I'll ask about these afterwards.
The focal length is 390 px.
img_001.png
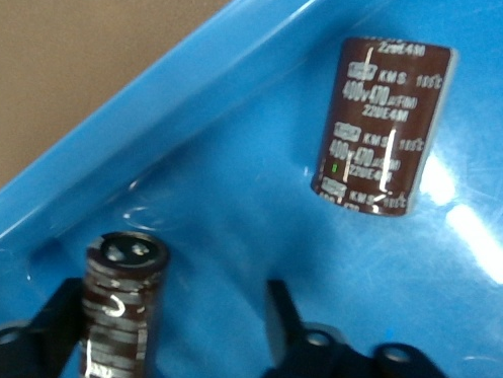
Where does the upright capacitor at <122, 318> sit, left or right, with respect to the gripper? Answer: left
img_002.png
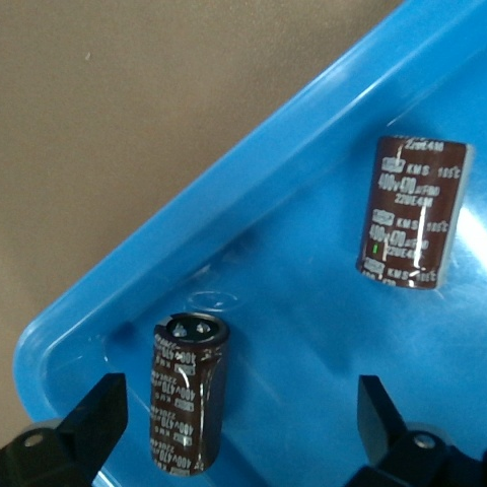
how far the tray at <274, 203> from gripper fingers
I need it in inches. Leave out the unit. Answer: 3.2
